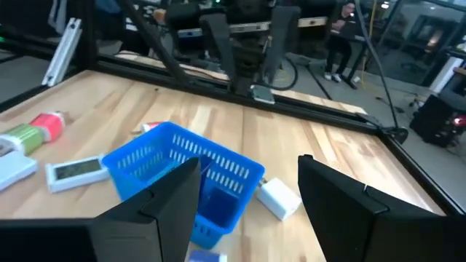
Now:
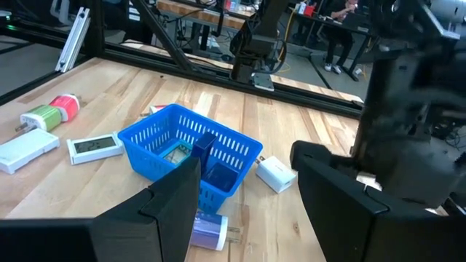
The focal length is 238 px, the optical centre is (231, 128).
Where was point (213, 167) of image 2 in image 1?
[210, 191]
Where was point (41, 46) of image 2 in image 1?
[30, 59]
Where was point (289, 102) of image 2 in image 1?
[290, 115]
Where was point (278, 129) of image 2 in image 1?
[280, 145]
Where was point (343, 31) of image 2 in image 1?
[341, 40]
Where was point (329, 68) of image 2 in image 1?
[329, 77]
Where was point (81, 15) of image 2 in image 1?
[72, 26]
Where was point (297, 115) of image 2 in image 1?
[299, 129]
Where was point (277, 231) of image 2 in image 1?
out of view
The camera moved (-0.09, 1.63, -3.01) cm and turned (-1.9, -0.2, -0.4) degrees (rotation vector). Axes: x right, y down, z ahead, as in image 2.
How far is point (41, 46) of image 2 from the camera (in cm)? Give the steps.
Match in image 1: (30, 59)
Lens distortion: small
With the camera's turn undone = (30, 59) rotated by (1.9, 0.2, 0.4) degrees = (30, 49)
Shift in x = 30 - 41 = -11 px
Pixels from centre = 30 - 231 = -201 px
Depth = (focal length × move right - pixels from centre × move ahead) / shift = (238 × (-0.09) - (-201) × (-3.01)) / (-11) = (-21.42 - 605.01) / (-11) = -626.43 / (-11) = 56.9 cm
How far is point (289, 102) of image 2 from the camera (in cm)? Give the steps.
Match in image 1: (290, 115)
Lens distortion: small
With the camera's turn undone = (290, 115) rotated by (1.9, 0.2, 0.4) degrees = (291, 107)
Shift in y = 107 - 102 = 5 px, too small to triangulate
Depth by eye ≈ 60.5 cm
